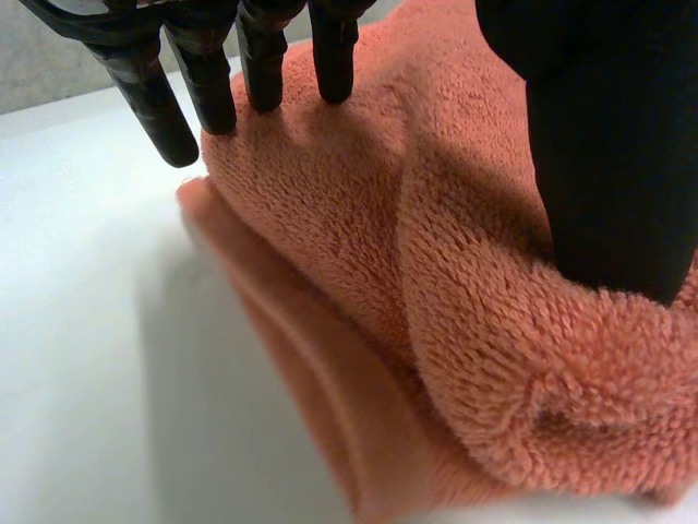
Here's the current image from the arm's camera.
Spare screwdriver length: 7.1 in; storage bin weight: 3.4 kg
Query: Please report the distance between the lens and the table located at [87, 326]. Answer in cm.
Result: The table located at [87, 326] sits about 24.6 centimetres away.
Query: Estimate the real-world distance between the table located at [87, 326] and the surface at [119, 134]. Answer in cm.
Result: roughly 24.2 centimetres
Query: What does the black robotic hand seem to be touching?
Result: An orange, fluffy towel.
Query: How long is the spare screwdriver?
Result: The spare screwdriver is 7.1 in long.
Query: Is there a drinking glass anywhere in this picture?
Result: No, there is no drinking glass in view.
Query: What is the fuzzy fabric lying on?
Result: A smooth white surface.
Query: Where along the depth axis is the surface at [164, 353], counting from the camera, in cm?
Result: It's 23.3 centimetres away.
